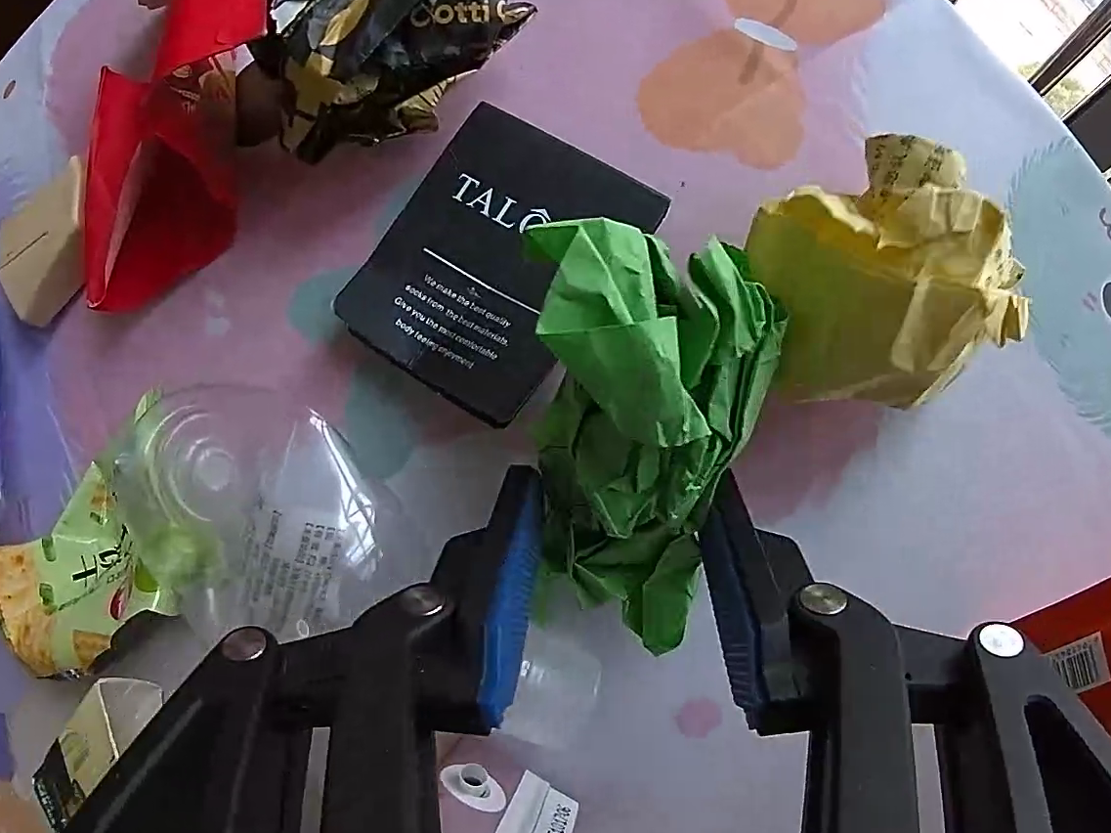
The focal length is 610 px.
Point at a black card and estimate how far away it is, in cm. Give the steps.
Pixel: (485, 258)
Endpoints: (412, 376), (579, 150)
Apparent size = √((579 − 412)² + (376 − 150)²) = 281 px
Real size ≈ 7.2 cm
Distance = focal length × real size / apparent size = 610 × 7.2 / 281 = 15.6 cm
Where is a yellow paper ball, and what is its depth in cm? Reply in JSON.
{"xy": [875, 297], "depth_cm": 10.6}
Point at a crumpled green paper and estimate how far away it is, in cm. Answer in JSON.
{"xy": [651, 356], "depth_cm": 9.5}
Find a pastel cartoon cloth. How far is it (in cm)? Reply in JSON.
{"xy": [934, 532], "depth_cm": 14.2}
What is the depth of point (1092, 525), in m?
0.141
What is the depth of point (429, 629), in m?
0.073
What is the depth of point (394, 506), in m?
0.139
